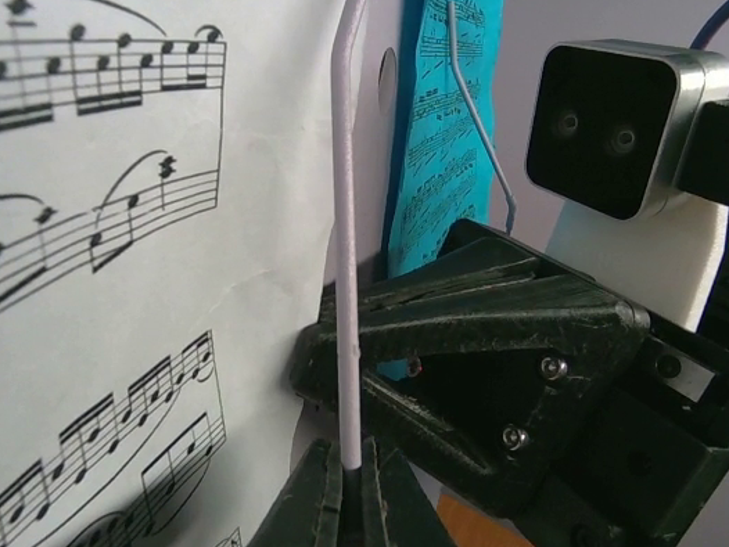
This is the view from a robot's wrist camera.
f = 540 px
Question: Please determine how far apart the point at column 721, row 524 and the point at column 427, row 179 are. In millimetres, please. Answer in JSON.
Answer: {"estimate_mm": 826}

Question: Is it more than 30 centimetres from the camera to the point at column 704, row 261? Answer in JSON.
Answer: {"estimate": false}

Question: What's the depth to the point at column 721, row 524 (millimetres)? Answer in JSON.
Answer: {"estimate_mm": 782}

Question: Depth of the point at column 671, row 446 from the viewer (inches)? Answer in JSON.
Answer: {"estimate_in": 5.1}

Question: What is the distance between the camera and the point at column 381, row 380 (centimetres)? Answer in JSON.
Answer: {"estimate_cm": 13.3}

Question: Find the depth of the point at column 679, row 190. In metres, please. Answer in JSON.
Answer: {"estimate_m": 0.136}

